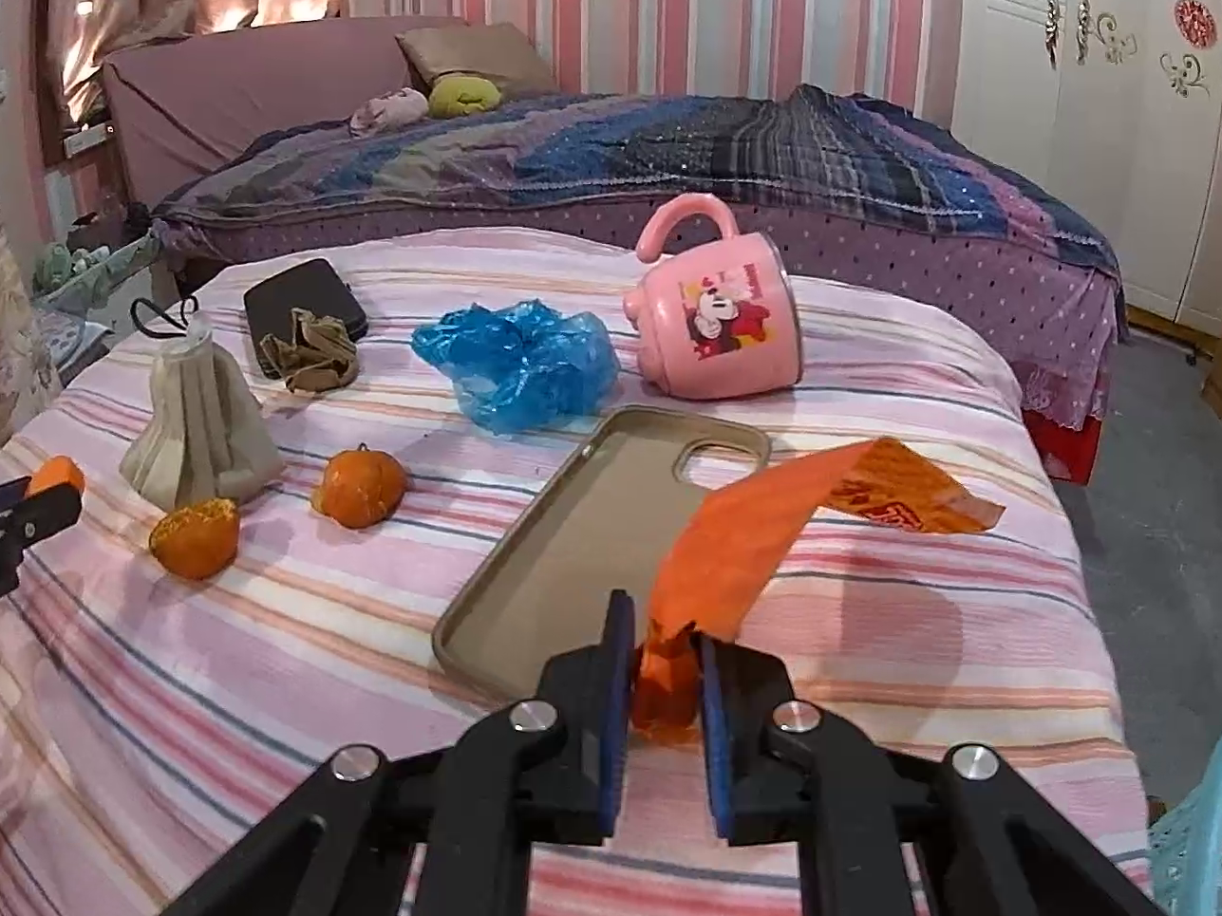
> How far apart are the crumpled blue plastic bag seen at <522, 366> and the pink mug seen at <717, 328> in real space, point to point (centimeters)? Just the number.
9
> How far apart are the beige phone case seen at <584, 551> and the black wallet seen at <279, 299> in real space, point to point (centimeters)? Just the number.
34
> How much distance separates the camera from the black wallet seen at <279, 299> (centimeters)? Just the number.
37
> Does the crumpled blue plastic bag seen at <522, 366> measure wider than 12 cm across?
no
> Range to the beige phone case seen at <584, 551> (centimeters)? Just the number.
21
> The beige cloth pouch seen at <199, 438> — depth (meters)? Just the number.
0.20
